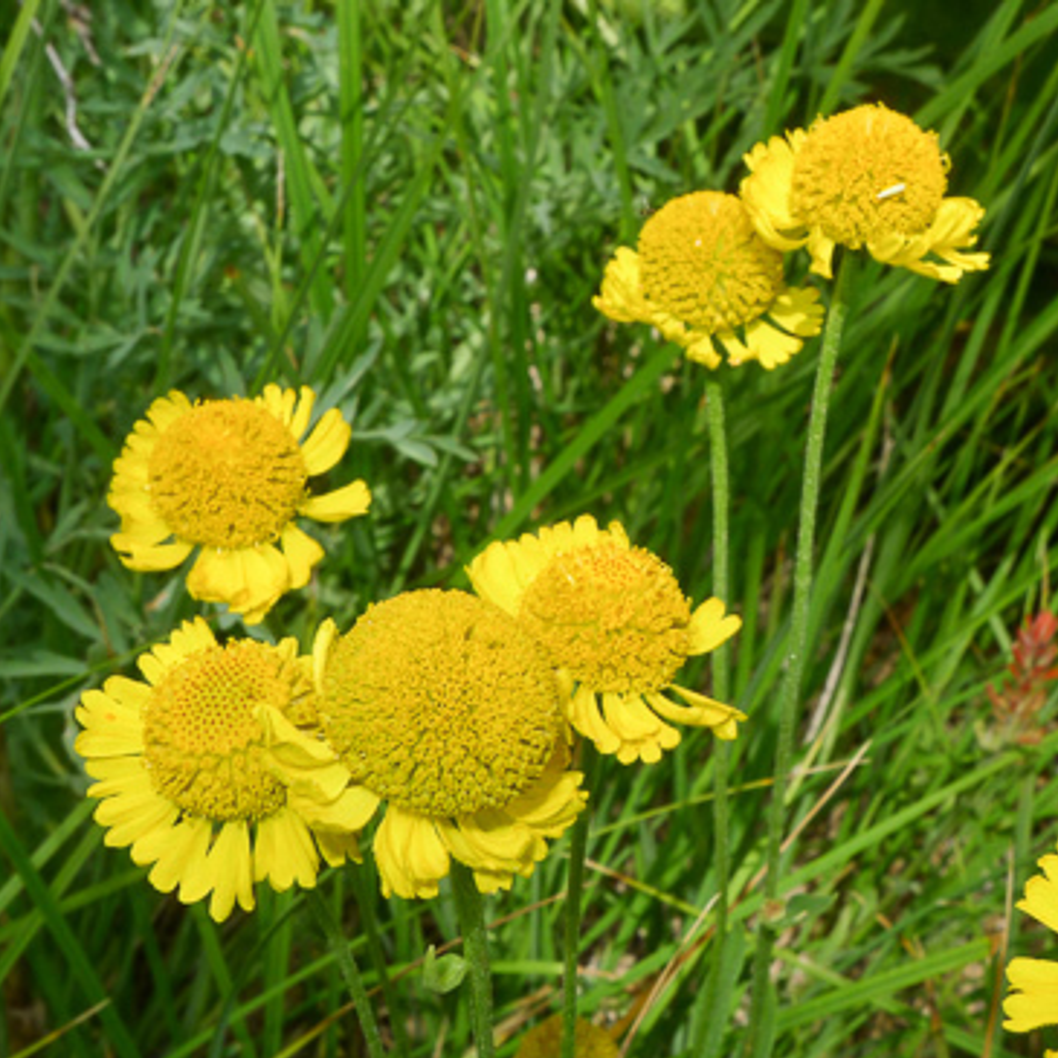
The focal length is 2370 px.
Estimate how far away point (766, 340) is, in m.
0.293
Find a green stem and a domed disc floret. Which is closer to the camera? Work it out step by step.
Green stem: pixel (804, 578), depth ≈ 27.0 cm
Domed disc floret: pixel (442, 705), depth ≈ 22.0 cm
Comparison: 22.0 < 27.0
Closer: domed disc floret
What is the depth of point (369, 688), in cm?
22.1
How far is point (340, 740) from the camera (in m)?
0.223
